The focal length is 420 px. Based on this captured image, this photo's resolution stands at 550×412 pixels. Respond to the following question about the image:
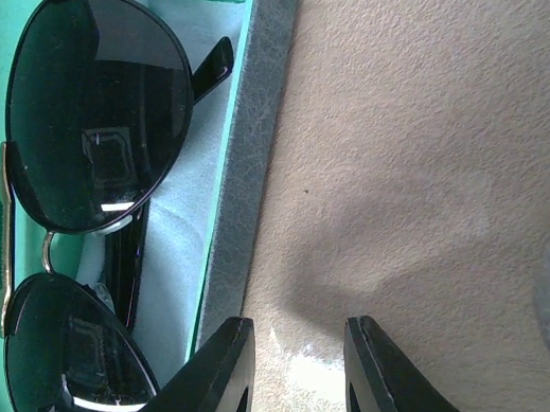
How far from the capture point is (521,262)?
0.248 feet

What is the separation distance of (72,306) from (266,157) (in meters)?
0.067

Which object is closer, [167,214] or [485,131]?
[485,131]

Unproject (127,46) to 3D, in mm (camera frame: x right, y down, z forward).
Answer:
(-34, -37, 97)

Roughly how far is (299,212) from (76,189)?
0.187ft

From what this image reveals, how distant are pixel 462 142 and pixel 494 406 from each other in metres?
0.054

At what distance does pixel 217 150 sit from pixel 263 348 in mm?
54

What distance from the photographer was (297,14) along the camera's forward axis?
9.5 centimetres

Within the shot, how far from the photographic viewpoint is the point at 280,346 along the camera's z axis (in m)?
0.110

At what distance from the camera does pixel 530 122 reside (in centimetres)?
7.2

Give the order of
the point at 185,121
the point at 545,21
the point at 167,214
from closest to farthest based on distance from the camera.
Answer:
the point at 545,21, the point at 185,121, the point at 167,214

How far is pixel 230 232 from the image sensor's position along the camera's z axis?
99mm

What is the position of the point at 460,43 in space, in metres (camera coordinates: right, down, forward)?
(0.036, -0.031, 0.077)

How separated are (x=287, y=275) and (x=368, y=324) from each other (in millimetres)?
27

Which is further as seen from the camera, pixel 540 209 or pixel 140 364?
pixel 140 364

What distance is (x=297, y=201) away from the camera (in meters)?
0.101

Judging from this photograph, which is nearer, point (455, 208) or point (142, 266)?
point (455, 208)

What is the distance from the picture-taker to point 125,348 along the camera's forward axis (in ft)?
0.370

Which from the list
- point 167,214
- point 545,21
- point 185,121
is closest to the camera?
point 545,21

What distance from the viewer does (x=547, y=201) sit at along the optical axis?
2.84 inches

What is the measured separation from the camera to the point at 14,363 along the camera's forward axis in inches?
4.93

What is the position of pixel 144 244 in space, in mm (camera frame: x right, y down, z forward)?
(-39, 11, 128)

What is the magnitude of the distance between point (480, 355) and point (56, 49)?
120 millimetres
